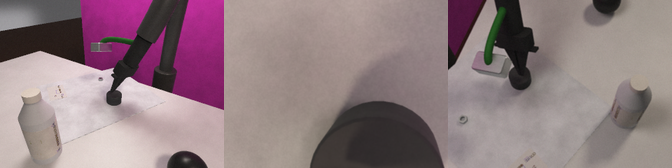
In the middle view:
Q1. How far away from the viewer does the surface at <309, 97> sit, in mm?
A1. roughly 151 mm

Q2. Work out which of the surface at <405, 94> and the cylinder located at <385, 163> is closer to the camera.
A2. the cylinder located at <385, 163>

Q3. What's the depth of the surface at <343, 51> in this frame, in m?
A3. roughly 0.145 m

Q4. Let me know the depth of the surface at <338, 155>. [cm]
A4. roughly 12.2 cm

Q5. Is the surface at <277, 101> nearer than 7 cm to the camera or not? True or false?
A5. false

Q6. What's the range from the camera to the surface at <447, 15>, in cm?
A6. roughly 13.7 cm

